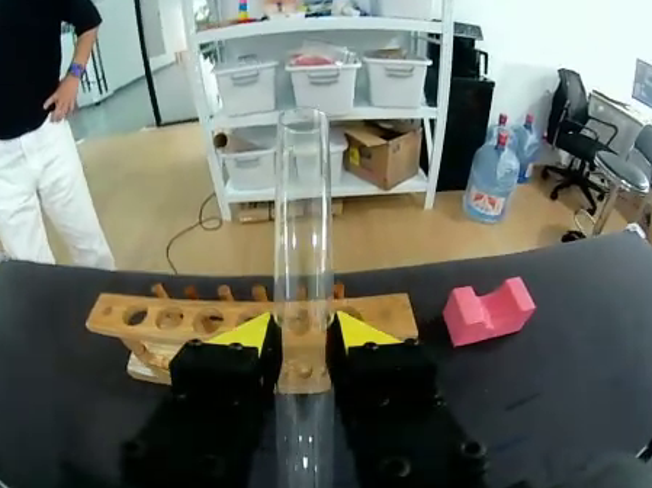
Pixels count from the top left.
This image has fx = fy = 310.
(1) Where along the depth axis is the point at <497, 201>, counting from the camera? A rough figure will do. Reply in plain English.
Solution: The point at <497, 201> sits 144cm from the camera.
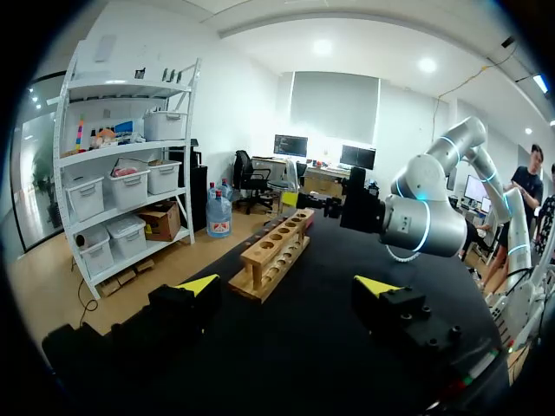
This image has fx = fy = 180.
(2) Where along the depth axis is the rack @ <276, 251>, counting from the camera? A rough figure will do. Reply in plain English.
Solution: The rack @ <276, 251> sits 27cm from the camera.
